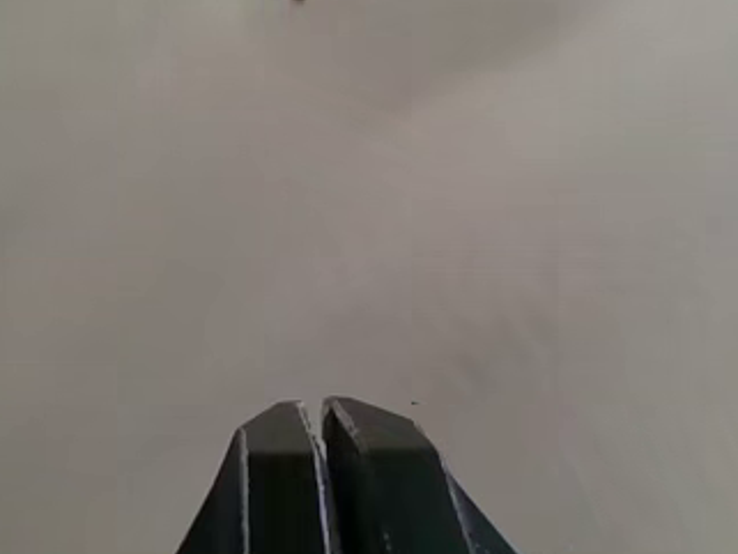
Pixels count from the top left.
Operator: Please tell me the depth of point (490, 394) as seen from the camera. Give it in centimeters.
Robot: Around 15.0 cm.
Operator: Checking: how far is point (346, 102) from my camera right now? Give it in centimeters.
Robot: 19.8 cm or so.
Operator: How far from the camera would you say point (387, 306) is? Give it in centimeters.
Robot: The camera is 16.4 cm from point (387, 306).
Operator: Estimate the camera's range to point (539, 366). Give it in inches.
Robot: Its depth is about 6.0 in.
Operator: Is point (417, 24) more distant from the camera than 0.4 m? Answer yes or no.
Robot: no
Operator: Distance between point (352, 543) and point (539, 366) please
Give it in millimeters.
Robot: About 87 mm.
